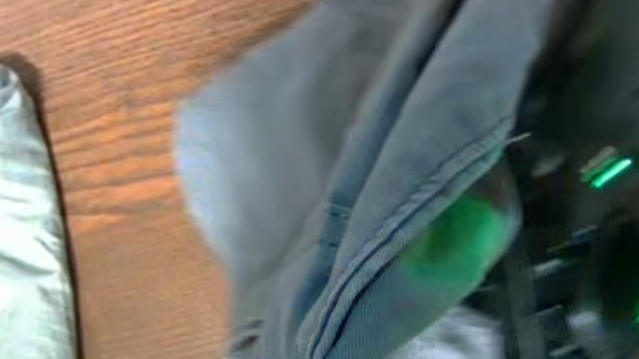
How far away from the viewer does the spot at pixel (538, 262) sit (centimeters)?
about 21.3 centimeters

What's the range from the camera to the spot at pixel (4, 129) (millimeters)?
about 356 millimeters

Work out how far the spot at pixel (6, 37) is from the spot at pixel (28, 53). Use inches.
about 0.9 inches

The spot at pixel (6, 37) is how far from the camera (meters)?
about 0.394 meters

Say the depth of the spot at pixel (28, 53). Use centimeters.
about 38.9 centimeters

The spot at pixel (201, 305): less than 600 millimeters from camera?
yes

